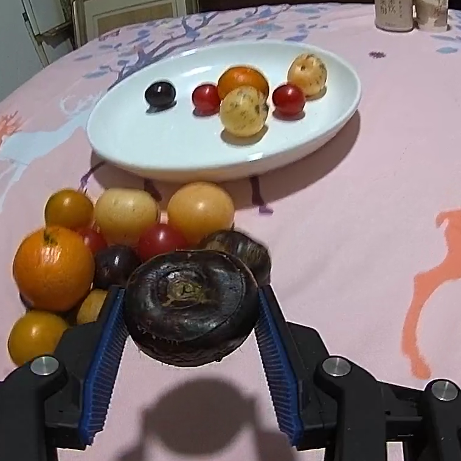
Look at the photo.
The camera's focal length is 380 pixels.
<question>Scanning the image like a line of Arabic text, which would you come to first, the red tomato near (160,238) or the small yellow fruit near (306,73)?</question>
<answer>The small yellow fruit</answer>
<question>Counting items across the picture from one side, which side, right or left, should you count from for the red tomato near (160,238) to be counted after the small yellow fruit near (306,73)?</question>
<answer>Right</answer>
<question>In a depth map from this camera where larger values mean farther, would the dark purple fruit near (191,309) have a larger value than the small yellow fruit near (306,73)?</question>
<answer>No</answer>
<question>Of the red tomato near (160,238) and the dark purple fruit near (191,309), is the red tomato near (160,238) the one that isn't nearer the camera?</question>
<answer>Yes</answer>
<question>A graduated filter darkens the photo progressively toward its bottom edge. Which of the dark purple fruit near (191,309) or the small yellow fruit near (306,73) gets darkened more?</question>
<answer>The dark purple fruit</answer>
